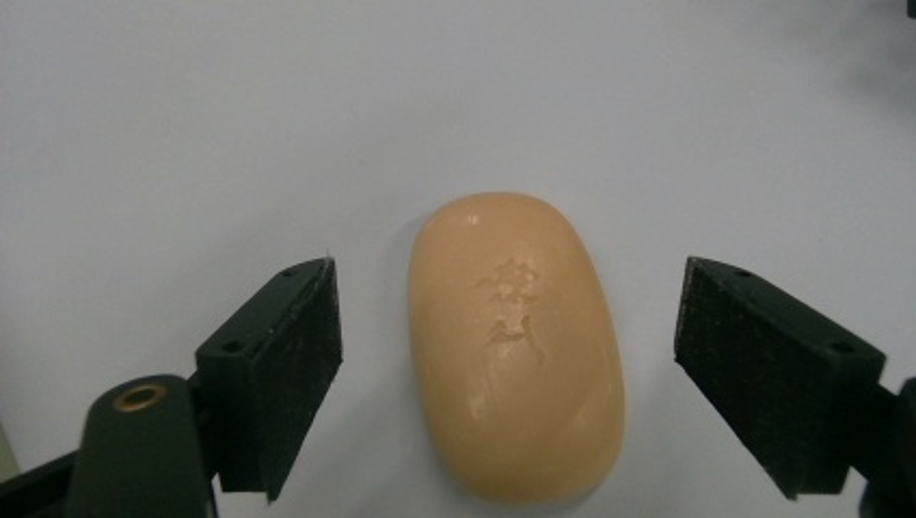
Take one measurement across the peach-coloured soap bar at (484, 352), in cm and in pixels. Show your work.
Real size ≈ 5.6 cm
Edge pixels: (414, 367), (611, 328)
Size in the image = √((611 − 414)² + (367 − 328)²) = 201 px
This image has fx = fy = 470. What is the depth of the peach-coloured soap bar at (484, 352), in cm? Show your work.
Depth = focal length × real size / size in the image = 470 × 5.6 / 201 = 13.1 cm
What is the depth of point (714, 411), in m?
0.140
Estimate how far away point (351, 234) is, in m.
0.167
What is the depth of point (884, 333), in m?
0.152
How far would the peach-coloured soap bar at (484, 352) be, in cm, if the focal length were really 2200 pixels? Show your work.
Depth = focal length × real size / size in the image = 2200 × 5.6 / 201 = 61.3 cm
